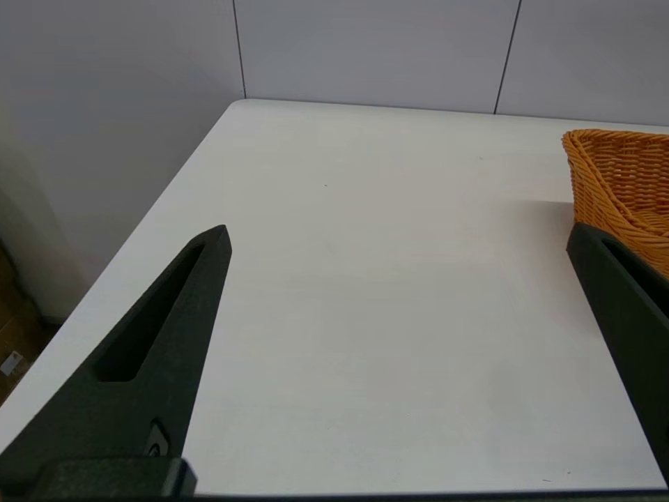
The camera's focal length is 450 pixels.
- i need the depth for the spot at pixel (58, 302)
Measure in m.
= 1.170
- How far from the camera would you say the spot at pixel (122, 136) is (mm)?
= 799
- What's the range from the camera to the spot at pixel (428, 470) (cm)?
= 27.1
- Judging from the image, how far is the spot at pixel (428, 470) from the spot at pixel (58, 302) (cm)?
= 116.5
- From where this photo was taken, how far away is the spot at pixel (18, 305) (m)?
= 1.132
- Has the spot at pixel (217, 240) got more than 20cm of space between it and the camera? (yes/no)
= No.
